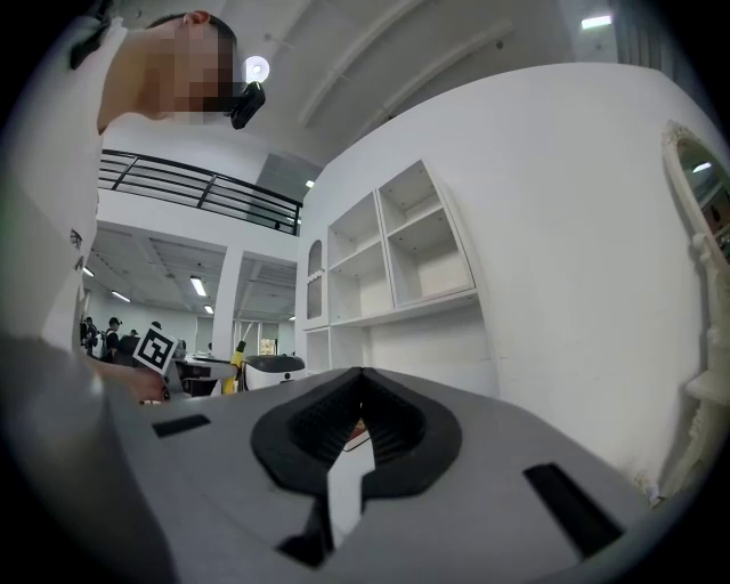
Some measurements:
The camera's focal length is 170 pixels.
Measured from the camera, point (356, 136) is 3.829m away.
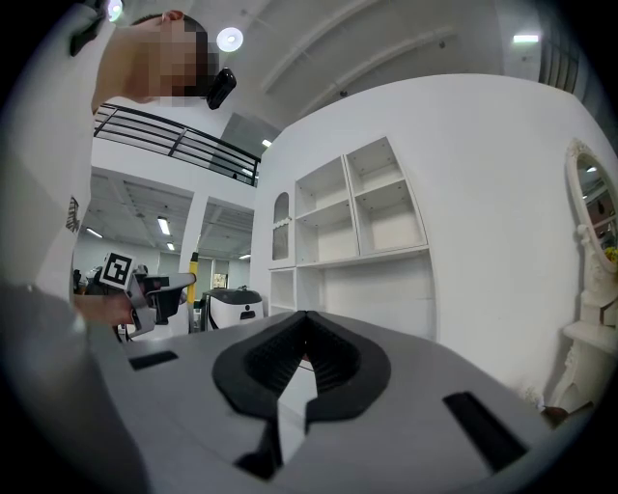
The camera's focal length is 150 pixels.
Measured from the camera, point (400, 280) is 0.712m away.
